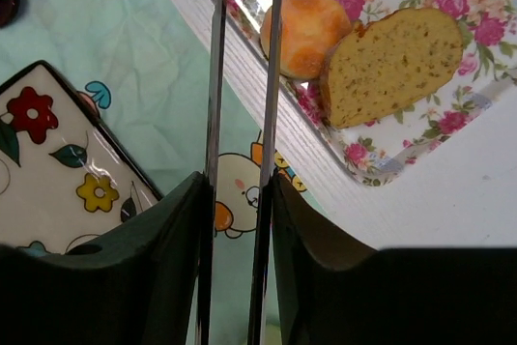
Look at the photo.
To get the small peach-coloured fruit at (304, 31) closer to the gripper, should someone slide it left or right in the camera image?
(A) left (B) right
A
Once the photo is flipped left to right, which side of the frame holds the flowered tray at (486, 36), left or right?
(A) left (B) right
A
